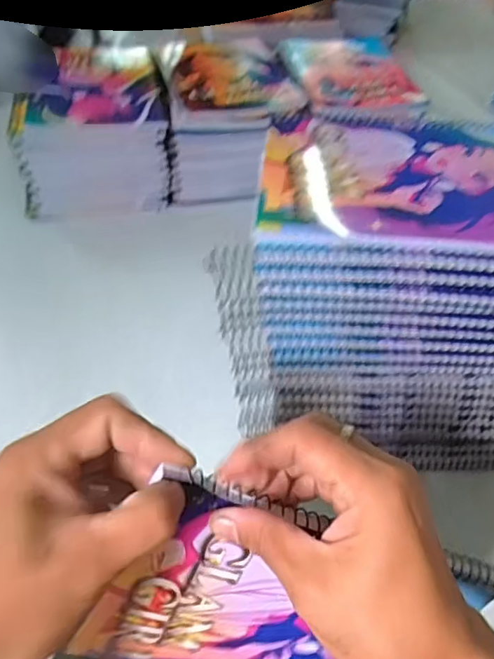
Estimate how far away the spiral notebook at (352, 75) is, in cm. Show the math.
Edge pixels: (278, 48), (427, 104)
Physical size ≈ 21.4 cm
Size in pixels = √((427 − 278)² + (104 − 48)²) = 159 px
Focal length ≈ 550 px
Depth = focal length × physical size ÷ size in pixels = 550 × 21.4 ÷ 159 = 74.0 cm
